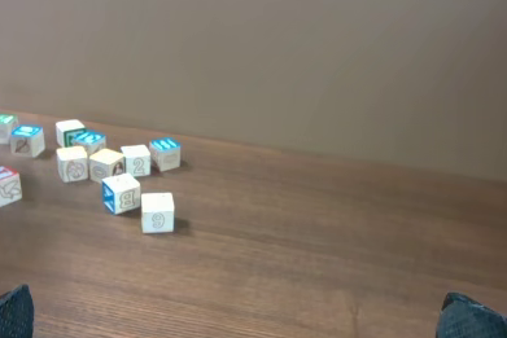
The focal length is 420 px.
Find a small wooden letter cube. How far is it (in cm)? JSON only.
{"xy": [157, 201], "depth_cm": 41.7}
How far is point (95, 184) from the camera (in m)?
0.487
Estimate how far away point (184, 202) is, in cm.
47.3
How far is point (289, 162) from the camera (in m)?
0.595
